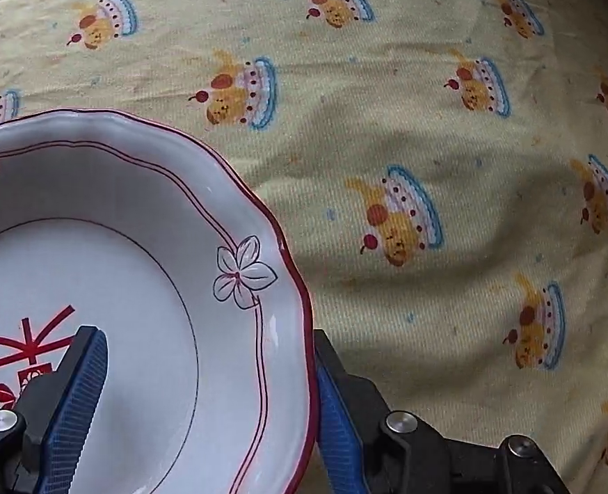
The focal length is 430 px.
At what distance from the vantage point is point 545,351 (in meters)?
0.163

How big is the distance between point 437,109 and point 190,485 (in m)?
0.173

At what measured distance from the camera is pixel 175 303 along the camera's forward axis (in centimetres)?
13.0

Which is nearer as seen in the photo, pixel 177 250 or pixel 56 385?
pixel 56 385

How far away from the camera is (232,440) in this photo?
10.4cm

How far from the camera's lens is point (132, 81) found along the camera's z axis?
0.164 meters

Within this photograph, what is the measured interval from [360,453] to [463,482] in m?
0.023

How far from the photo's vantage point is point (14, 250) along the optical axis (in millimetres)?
130

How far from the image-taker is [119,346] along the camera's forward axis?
4.94 inches

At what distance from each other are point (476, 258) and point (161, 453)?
0.445 ft

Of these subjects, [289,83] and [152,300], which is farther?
[289,83]

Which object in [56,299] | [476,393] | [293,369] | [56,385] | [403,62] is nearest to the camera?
[56,385]

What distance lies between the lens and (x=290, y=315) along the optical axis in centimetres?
10.9

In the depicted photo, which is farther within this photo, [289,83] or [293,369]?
[289,83]

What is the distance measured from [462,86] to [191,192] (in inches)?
5.57

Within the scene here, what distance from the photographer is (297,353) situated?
10.6cm

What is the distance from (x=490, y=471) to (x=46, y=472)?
0.087m

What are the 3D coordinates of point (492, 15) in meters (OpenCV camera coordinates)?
(0.116, -0.127, 0.204)

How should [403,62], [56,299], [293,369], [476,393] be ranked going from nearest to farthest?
[293,369], [56,299], [476,393], [403,62]

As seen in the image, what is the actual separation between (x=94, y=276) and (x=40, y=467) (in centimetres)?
8.2

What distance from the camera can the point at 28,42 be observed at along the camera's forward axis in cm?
16.2

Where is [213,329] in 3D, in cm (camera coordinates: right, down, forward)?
(-2.6, 2.4, 12.1)

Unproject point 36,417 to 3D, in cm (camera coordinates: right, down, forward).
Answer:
(-5.2, 3.6, 6.9)
